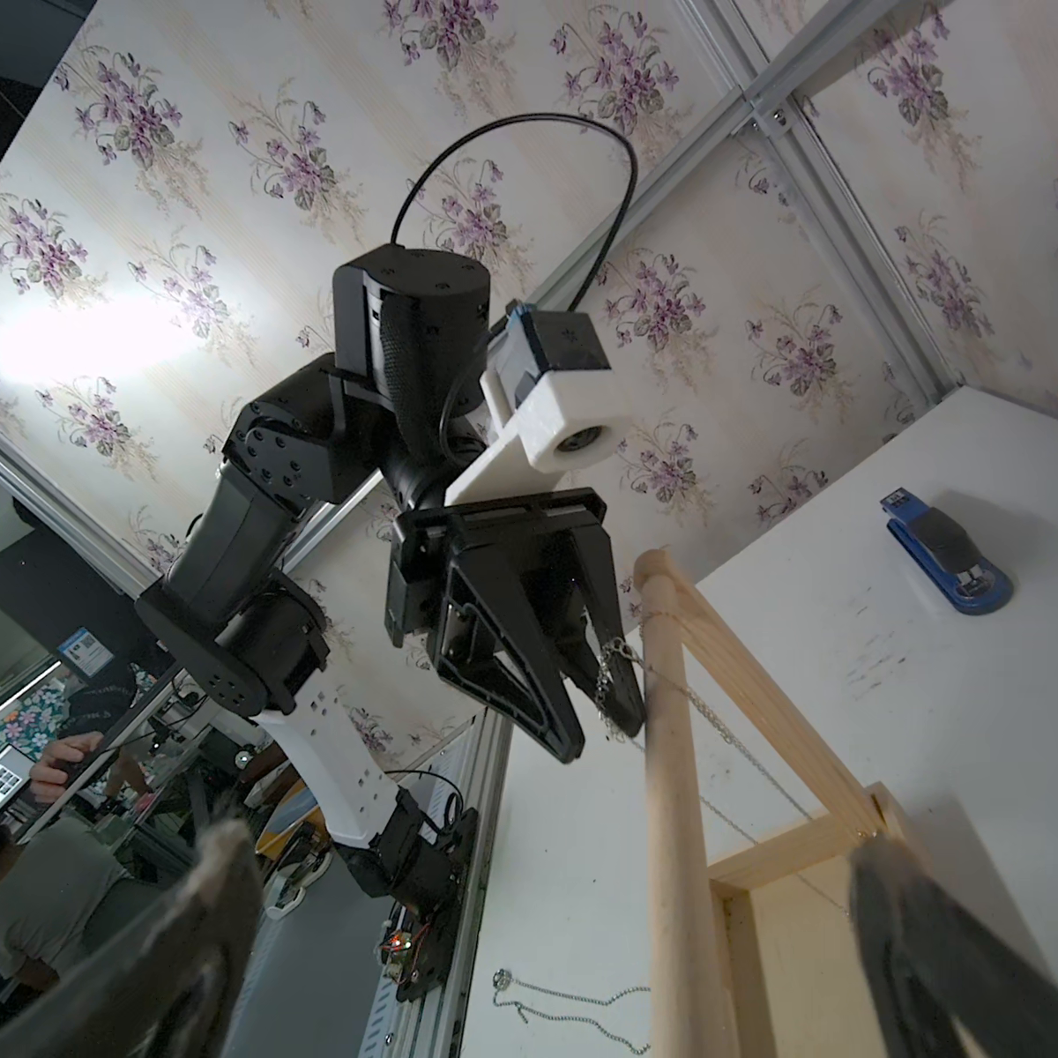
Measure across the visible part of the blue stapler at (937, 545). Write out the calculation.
True size: about 13.3 cm
Endpoints: (890, 494), (997, 610)
Apparent size = sqrt((997 - 890)^2 + (610 - 494)^2) = 158 px
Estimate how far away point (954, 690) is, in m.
0.424
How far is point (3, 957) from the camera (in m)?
1.924
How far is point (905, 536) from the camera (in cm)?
54.7
